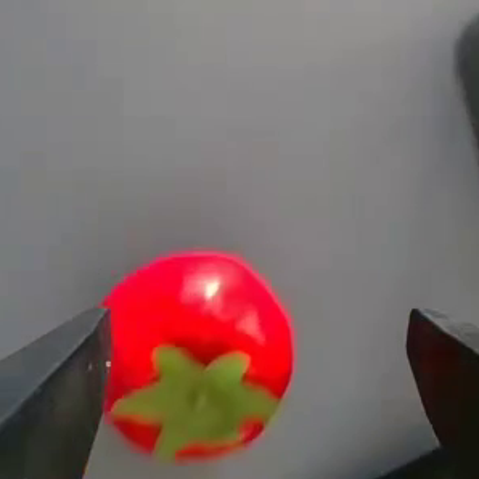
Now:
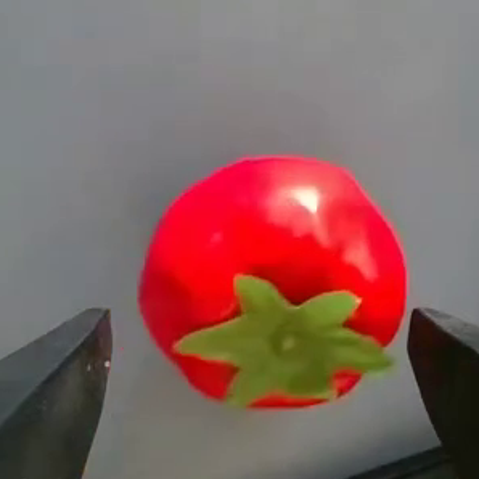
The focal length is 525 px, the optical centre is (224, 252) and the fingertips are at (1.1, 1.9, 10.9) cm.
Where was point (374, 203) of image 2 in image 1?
[266, 285]
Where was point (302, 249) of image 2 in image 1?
[206, 323]
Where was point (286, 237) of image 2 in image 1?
[195, 314]
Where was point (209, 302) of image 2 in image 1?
[137, 370]
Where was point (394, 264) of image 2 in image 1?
[280, 331]
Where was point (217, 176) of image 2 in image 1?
[145, 271]
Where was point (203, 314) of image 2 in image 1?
[133, 380]
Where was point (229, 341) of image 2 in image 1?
[153, 401]
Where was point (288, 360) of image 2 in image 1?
[202, 414]
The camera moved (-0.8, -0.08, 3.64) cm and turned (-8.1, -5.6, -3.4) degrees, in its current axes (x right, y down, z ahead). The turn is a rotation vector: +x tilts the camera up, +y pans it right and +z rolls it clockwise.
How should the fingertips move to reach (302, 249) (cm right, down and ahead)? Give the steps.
Match in image 1: (206, 323)
Lens distortion: small
Without the rotation = (206, 323) rotated by (8.1, 5.6, 3.4) degrees = (255, 249)
Shift in x = 255 - 302 = -47 px
Pixels from centre = 255 - 224 = 31 px
Depth = (focal length * move right - pixels from centre * move ahead) / shift = (525 * (-0.8) - 31 * 3.64) / (-47) = (-420 - 112.84) / (-47) = -532.84 / (-47) = 11.3 cm
Right of the camera = (x - centre x) * depth / focal length = (302 - 224) * 11.3 / 525 = 1.7 cm
Down from the camera = (y - centre y) * depth / focal length = (249 - 252) * 11.3 / 525 = -0.1 cm
From the fingertips = (right, down, depth) - fingertips = (1.7, -0.1, 11.3) - (1.1, 1.9, 10.9) = (0.6, -2.0, 0.4) cm
Between the fingers? maybe
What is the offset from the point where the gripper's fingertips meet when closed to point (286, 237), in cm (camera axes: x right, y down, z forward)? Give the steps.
Match in image 1: (195, 314)
Lens distortion: small
Without the rotation = (195, 314) rotated by (8.1, 5.6, 3.4) degrees = (245, 239)
Shift in x = 245 - 286 = -41 px
Pixels from centre = 245 - 224 = 21 px
Depth = (focal length * move right - pixels from centre * move ahead) / shift = (525 * (-0.8) - 21 * 3.64) / (-41) = (-420 - 76.44) / (-41) = -496.44 / (-41) = 12.1 cm
Right of the camera = (x - centre x) * depth / focal length = (286 - 224) * 12.1 / 525 = 1.4 cm
Down from the camera = (y - centre y) * depth / focal length = (237 - 252) * 12.1 / 525 = -0.3 cm
From the fingertips = (right, down, depth) - fingertips = (1.4, -0.3, 12.1) - (1.1, 1.9, 10.9) = (0.3, -2.2, 1.2) cm
Between the fingers? no
